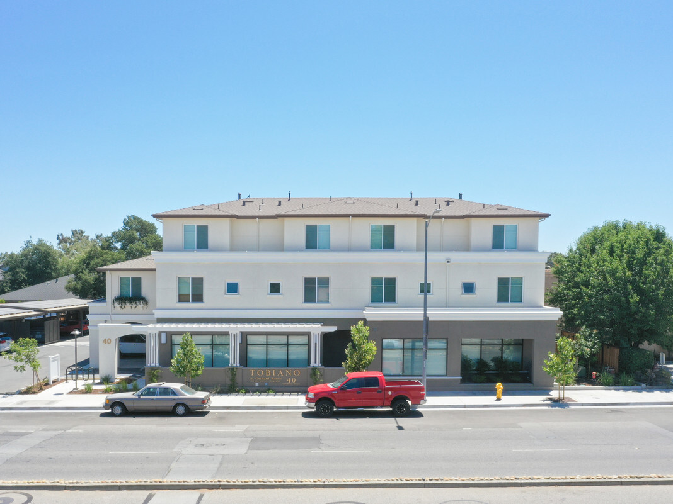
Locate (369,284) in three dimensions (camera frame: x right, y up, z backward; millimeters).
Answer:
(1976, -1933, -28436)

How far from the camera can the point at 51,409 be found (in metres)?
22.4

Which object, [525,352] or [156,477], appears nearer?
[156,477]

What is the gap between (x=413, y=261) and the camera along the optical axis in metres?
28.3

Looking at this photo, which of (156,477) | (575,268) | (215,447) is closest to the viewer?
(156,477)

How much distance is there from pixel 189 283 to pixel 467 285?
662 inches

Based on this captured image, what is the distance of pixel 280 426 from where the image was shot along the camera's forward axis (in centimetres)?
1966

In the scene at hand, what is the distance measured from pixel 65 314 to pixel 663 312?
5465cm

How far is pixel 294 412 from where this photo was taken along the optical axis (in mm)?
22162

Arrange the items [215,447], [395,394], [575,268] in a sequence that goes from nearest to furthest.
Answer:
[215,447], [395,394], [575,268]

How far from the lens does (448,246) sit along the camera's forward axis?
30.1m

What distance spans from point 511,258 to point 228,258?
55.6 feet

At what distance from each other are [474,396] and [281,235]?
14673 mm

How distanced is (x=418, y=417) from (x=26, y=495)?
14.9 metres

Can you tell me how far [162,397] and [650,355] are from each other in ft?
91.8

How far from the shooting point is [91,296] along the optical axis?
176ft

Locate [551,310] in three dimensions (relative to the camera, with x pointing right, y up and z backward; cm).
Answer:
(1226, -334, -2712)

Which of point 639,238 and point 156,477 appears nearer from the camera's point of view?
point 156,477

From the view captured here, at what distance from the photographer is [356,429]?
19.3m

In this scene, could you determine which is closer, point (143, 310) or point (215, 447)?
point (215, 447)

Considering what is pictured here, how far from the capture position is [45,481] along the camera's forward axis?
532 inches

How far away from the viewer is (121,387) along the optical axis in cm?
2460

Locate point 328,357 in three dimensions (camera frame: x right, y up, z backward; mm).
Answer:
(-503, -6548, -29402)
